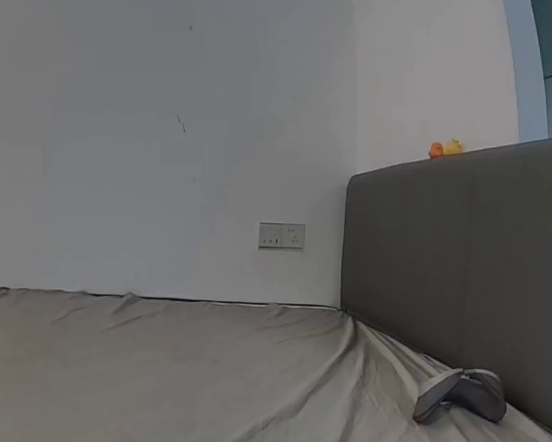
Measured from the camera, the surface at x=165, y=435 is 0.49 metres away.
Measured from the camera, the surface at x=130, y=67 is 1.36 metres away.
Measured from the camera, the surface at x=122, y=143 is 1.36 metres away.
